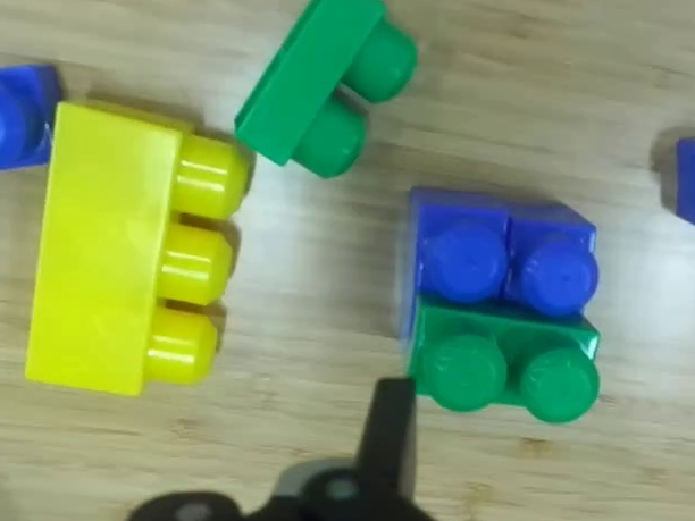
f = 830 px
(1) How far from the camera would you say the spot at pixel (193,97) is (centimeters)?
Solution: 31.2
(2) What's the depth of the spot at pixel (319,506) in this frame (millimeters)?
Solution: 111
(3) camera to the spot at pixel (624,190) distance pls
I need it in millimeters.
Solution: 319
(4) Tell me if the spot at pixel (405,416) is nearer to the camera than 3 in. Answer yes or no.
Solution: no
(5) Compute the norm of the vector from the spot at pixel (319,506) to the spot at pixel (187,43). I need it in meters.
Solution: 0.229
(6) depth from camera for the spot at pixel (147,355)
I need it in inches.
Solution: 12.2
